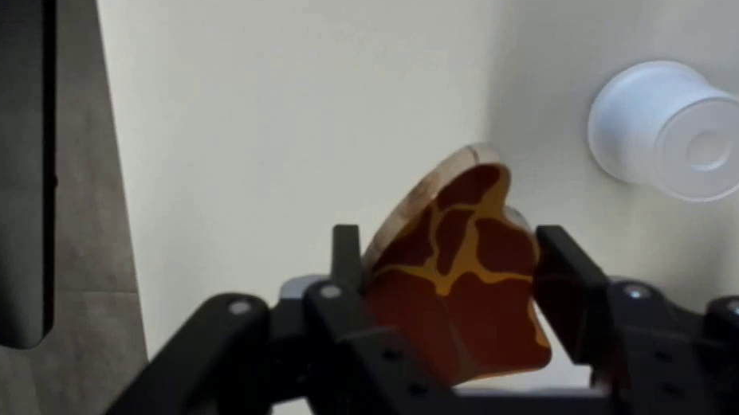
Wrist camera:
[INFO] depth of the point at <422, 199>: 16 centimetres
[INFO] true distance the point at <513, 187> to the point at <484, 287>: 10 centimetres
[INFO] which farther the point at <513, 187> vs the point at <45, 331>: The point at <45, 331>
[INFO] the point at <484, 287> range from camera: 17 centimetres
